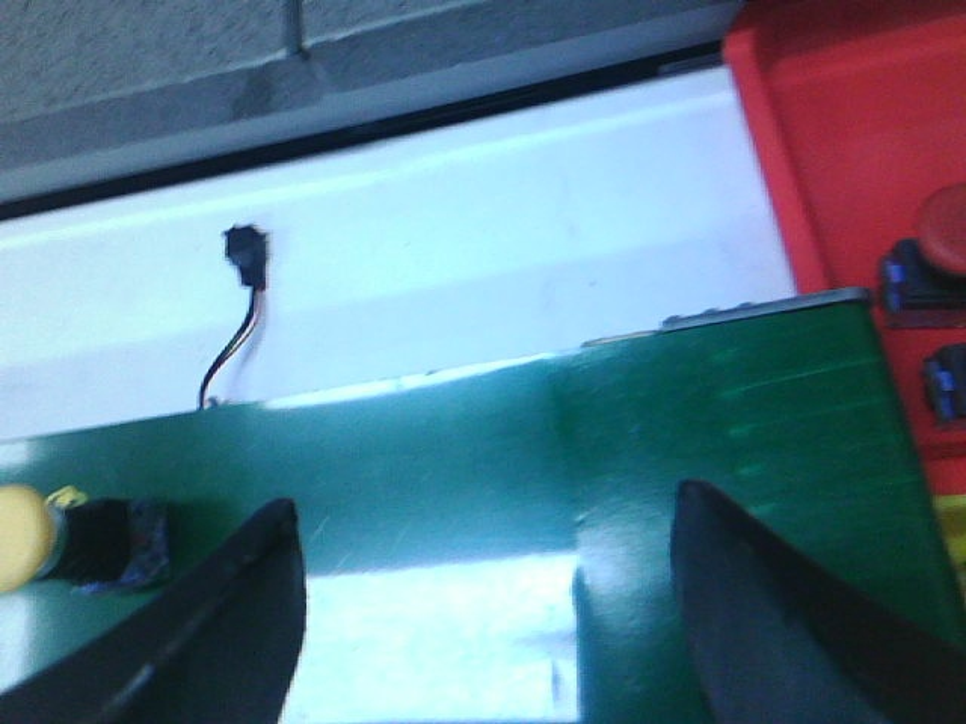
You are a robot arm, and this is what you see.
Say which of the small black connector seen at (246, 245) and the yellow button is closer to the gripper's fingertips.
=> the yellow button
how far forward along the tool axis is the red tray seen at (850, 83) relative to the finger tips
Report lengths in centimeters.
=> about 29.3 centimetres
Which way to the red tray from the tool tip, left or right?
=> right
